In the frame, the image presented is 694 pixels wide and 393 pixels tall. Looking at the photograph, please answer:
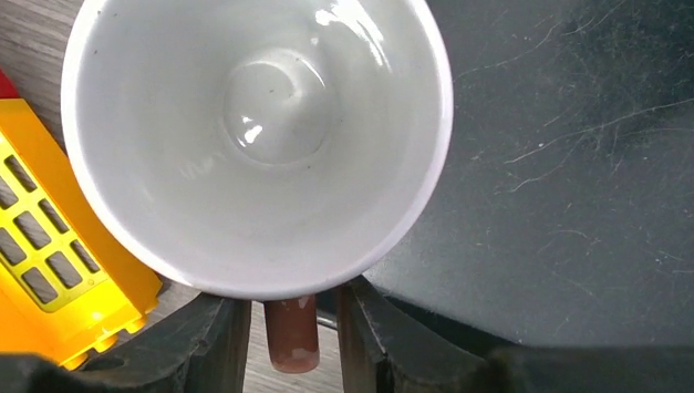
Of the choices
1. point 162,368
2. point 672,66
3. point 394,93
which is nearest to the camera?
point 162,368

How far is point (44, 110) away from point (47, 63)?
1.9 centimetres

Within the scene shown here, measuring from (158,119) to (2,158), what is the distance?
0.115 m

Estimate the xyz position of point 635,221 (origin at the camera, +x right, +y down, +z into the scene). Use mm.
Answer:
(128, 12, 224)

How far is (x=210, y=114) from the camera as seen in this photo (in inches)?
5.45

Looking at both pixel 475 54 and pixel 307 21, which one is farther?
pixel 475 54

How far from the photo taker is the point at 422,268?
217 millimetres

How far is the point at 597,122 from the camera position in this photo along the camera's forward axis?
0.214 m

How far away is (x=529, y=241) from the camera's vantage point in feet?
0.722

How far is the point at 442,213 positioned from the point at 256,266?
118 mm

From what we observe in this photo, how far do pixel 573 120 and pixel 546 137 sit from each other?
0.044 feet

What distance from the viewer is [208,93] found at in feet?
0.447

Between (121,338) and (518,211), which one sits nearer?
(121,338)

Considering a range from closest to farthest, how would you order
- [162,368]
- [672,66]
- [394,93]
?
[162,368] → [394,93] → [672,66]

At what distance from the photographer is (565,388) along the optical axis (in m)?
0.034

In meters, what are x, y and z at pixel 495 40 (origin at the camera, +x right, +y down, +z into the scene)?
(0.060, -0.063, 0.203)

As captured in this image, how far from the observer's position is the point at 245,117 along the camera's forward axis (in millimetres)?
147

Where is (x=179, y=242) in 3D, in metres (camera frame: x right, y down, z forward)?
(-0.040, 0.011, 0.111)

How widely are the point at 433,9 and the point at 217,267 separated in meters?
0.142

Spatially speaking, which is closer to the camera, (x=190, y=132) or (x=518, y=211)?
(x=190, y=132)

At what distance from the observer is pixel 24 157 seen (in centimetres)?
15.8

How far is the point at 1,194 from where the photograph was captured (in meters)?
0.190

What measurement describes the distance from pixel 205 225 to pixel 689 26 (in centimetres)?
21.1
